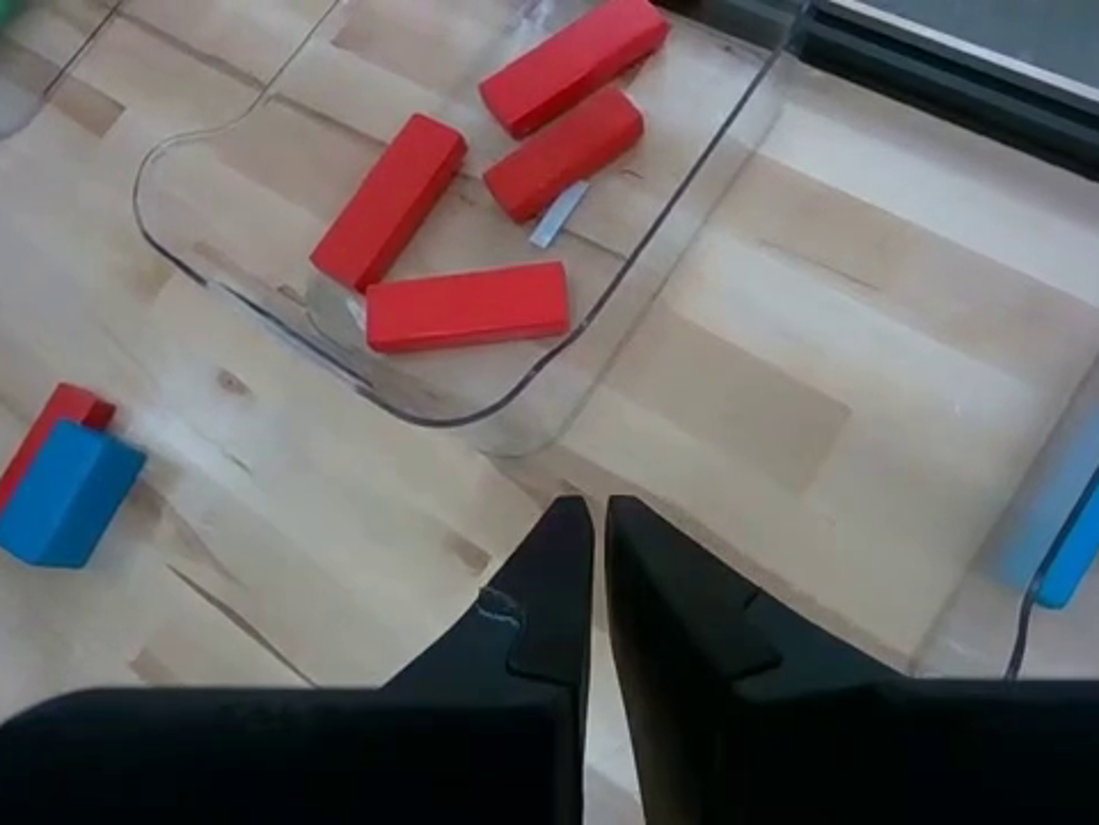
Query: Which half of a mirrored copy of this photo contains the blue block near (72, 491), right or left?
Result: right
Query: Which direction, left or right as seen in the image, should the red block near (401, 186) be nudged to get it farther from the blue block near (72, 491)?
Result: right
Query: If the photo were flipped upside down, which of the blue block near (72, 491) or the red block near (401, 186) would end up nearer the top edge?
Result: the blue block
